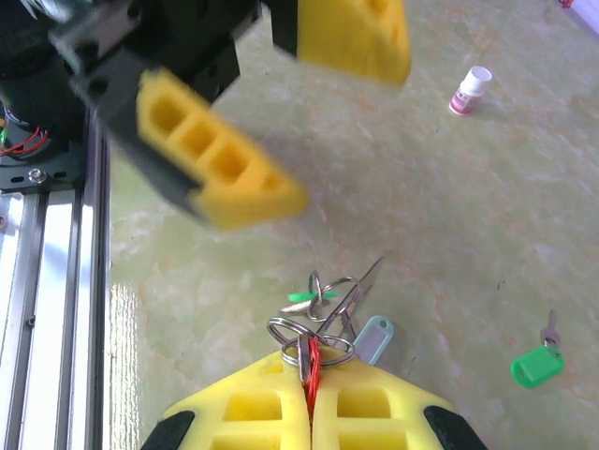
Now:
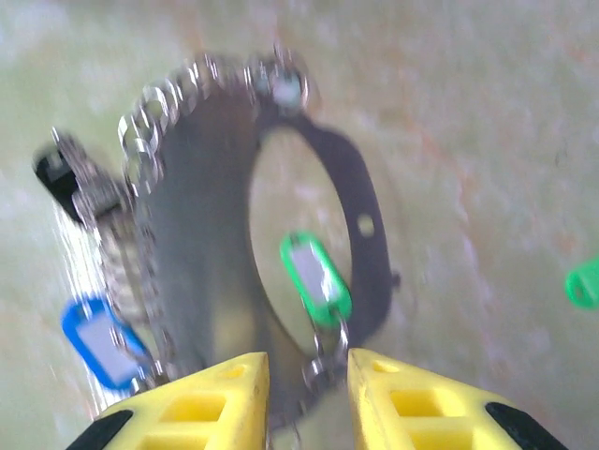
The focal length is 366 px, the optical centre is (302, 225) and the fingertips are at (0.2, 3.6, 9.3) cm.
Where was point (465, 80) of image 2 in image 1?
[436, 235]
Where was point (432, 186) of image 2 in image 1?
[417, 298]
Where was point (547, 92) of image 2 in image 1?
[488, 244]
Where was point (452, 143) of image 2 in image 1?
[428, 273]
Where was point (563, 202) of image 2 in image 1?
[505, 313]
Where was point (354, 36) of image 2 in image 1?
[368, 208]
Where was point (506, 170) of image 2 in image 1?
[465, 291]
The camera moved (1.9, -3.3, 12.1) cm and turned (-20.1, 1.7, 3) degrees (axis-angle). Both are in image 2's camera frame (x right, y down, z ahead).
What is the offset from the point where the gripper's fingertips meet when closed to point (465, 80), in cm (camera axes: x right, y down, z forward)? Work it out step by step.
Same point in image 1: (436, 235)
Lens distortion: small
Corrected for the turn = (436, 235) rotated by (20.1, -1.7, -3) degrees = (428, 96)
Parallax in x = 428 - 465 = -37 px
Pixels from centre = 428 - 302 = 126 px
Depth = (focal length * move right - pixels from centre * move ahead) / parallax = (366 * 1.9 - 126 * 12.1) / (-37) = (695.4 - 1524.6) / (-37) = -829.2 / (-37) = 22.4 cm
Right of the camera: about 10.1 cm
Down from the camera: about -9.0 cm
Offset = (right, down, depth) - fingertips = (10.1, -9.0, 22.4) - (0.2, 3.6, 9.3) = (9.9, -12.6, 13.1) cm
Is that point where the fingertips would close? no
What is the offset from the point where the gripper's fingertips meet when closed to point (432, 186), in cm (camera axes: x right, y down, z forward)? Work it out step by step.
Same point in image 1: (417, 298)
Lens distortion: small
Corrected for the turn = (417, 298) rotated by (20.1, -1.7, -3) degrees = (405, 162)
Parallax in x = 405 - 432 = -27 px
Pixels from centre = 405 - 302 = 103 px
Depth = (focal length * move right - pixels from centre * move ahead) / parallax = (366 * 1.9 - 103 * 12.1) / (-27) = (695.4 - 1246.3) / (-27) = -550.9 / (-27) = 20.4 cm
Right of the camera = (x - centre x) * depth / focal length = (432 - 302) * 20.4 / 366 = 7.2 cm
Down from the camera = (y - centre y) * depth / focal length = (186 - 225) * 20.4 / 366 = -2.2 cm
Offset = (right, down, depth) - fingertips = (7.2, -2.2, 20.4) - (0.2, 3.6, 9.3) = (7.0, -5.8, 11.1) cm
Is that point where the fingertips would close? no
